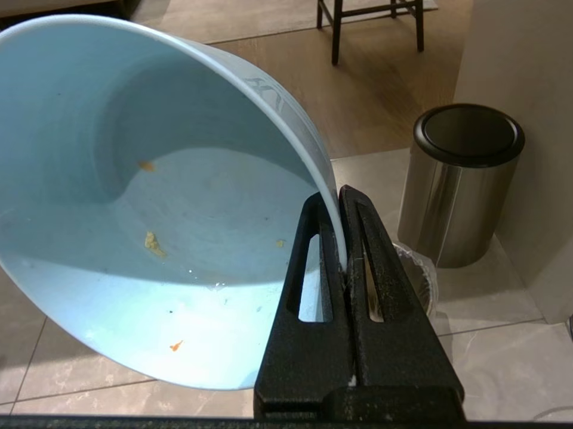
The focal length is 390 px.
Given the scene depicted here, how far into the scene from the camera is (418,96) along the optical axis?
4.588 feet

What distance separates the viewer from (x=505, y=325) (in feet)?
2.513

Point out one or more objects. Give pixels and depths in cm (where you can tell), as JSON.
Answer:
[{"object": "dish", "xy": [119, 202]}, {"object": "black-topped bin", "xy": [463, 178], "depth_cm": 68.3}]

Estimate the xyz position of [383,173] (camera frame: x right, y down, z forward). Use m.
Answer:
(0.290, -0.124, 1.134)

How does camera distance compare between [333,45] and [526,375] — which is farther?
[333,45]

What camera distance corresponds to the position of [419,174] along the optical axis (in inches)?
30.09

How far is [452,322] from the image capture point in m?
0.787

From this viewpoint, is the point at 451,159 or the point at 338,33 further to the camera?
the point at 338,33

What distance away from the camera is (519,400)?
0.671m

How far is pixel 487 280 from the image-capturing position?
0.838 metres

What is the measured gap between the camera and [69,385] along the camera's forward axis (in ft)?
2.693

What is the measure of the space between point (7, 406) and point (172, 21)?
80.62 inches

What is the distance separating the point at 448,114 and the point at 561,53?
0.213 m

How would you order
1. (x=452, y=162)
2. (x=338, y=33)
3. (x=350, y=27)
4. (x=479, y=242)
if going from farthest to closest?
(x=350, y=27)
(x=338, y=33)
(x=479, y=242)
(x=452, y=162)

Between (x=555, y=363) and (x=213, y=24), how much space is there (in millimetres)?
2142

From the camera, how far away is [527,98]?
708 millimetres

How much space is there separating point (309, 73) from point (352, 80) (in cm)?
19.6

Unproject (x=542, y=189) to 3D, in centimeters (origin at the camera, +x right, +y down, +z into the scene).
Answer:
(48.6, -4.8, 70.2)
